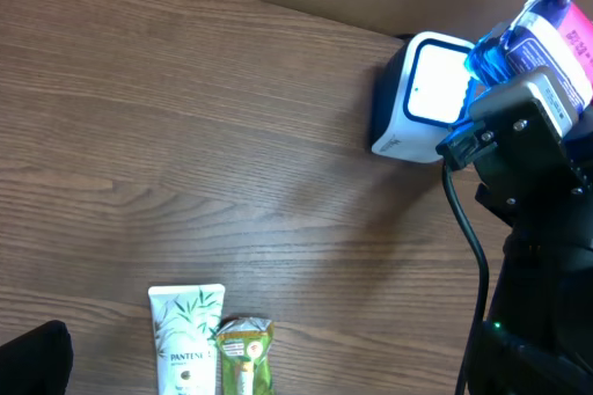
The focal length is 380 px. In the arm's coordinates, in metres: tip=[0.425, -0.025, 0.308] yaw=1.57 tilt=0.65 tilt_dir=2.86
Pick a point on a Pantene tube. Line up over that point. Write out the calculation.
Pantene tube: at (187, 305)
Where the gripper would land: (199, 287)
Offset right in the image ≈ -0.013 m
Offset up in the image ≈ -0.017 m
Image right, in the arm's axes = (cos(yaw), sin(yaw)) = (cos(1.57), sin(1.57)) = (0.001, 1.000)
Image up, in the arm's axes = (-sin(yaw), cos(yaw)) = (-1.000, 0.001)
Move = offset right × image right + offset up × image up = -0.013 × (0.001, 1.000) + (-0.017) × (-1.000, 0.001) = (0.017, -0.013) m
Goal = tip + move = (0.425, -0.025) + (0.017, -0.013) = (0.442, -0.038) m
Distance to move = √(0.017² + (-0.013)²) = 0.021 m
Lined up already (within 0.02 m)? 0.021 ≥ 0.02, so no
